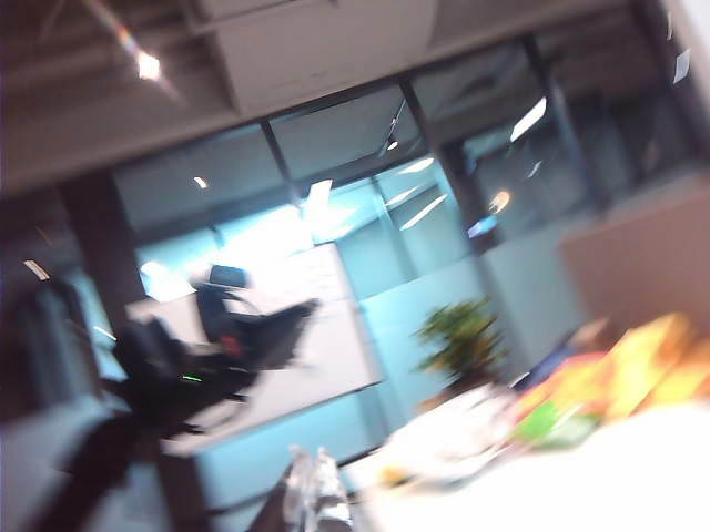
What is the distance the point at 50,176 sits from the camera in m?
3.267

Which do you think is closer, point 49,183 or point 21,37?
point 21,37

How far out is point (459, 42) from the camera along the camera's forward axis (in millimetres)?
3734

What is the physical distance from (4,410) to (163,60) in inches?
103.81

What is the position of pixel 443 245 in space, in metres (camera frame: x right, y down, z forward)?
(0.668, -0.155, 4.114)

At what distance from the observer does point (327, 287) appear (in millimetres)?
2686

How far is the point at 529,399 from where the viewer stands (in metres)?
1.036

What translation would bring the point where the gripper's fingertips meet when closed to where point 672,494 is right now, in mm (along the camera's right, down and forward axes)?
(413, 262, 559)

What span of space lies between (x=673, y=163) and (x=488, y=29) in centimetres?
178.4

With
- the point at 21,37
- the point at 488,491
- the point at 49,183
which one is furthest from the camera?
the point at 49,183

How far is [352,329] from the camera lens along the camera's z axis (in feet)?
8.671

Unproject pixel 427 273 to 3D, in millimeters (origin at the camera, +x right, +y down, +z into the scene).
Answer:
(530, 70, 4029)

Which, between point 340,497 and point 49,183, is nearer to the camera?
point 340,497

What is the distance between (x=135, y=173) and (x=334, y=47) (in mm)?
1697

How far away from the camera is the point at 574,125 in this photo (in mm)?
4051

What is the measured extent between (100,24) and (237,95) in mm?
869

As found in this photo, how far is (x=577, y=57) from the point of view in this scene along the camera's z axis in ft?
13.415

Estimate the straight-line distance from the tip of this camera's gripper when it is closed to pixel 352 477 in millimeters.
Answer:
1234

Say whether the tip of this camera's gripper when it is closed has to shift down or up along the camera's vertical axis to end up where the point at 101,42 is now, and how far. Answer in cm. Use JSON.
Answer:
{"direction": "up", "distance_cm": 138.1}

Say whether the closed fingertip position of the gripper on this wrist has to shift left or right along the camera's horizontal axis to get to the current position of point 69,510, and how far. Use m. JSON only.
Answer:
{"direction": "left", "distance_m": 0.272}

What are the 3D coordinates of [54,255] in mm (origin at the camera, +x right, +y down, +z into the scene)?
(-2265, -66, 3749)

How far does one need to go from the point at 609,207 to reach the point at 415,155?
1581 millimetres

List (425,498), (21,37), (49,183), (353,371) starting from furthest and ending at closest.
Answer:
(49,183) > (21,37) > (353,371) > (425,498)

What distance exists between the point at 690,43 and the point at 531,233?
1959mm

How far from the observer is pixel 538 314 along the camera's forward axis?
370.7 centimetres

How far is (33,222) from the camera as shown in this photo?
12.242ft

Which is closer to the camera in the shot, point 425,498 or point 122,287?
point 425,498
